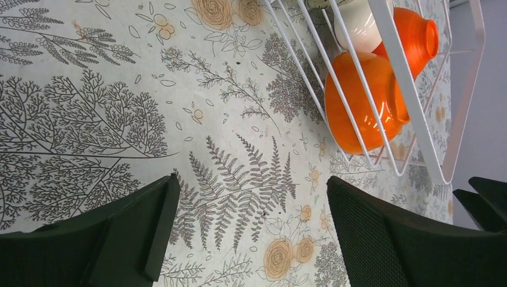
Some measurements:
Q: Which way along the left-right axis of the frame is the hand from the white bowl located at [360, 25]?
A: left
Q: in this photo, which way does the white bowl located at [360, 25] have to slide to end up at the dish rack located at [440, 173]: right or left?
A: right
Q: In screen terms, is the dish rack located at [440, 173] up or down from the white bowl located at [360, 25]?
A: down
